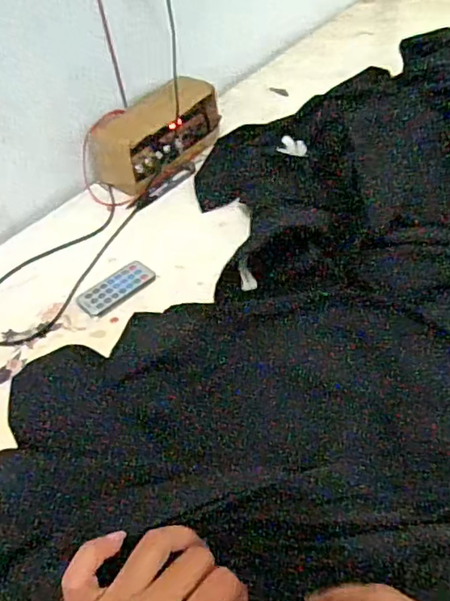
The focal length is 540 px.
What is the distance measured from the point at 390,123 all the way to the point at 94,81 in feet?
1.219

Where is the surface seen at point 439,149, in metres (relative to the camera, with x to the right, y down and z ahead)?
(0.228, -0.160, 0.578)

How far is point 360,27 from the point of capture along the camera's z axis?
3.359 ft

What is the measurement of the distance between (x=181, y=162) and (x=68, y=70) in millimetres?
176

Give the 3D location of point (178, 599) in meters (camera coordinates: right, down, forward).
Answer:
(-0.025, 0.159, 0.287)

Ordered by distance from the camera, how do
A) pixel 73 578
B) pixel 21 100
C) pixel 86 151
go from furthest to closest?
1. pixel 86 151
2. pixel 21 100
3. pixel 73 578

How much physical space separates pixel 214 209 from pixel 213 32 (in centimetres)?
36.5

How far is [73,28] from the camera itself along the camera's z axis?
65.4 centimetres

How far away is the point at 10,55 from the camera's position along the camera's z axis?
2.001 ft

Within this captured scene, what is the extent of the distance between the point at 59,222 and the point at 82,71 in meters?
0.189

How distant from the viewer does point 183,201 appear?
0.706 m

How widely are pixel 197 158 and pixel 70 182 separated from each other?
6.75 inches

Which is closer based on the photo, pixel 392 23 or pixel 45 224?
pixel 45 224

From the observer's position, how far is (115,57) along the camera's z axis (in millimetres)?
711

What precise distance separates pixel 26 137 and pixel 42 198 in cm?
7.7

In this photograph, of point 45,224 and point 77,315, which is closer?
point 77,315

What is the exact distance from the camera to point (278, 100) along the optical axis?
2.789 ft

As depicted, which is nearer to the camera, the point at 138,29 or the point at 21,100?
the point at 21,100

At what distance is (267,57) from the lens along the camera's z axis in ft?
3.243

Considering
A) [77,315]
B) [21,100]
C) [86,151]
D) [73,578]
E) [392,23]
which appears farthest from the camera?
[392,23]

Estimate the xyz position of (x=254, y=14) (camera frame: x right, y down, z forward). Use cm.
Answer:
(5.1, -48.5, 93.5)

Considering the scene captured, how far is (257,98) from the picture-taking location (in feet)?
2.829

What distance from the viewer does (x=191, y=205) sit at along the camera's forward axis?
0.701m
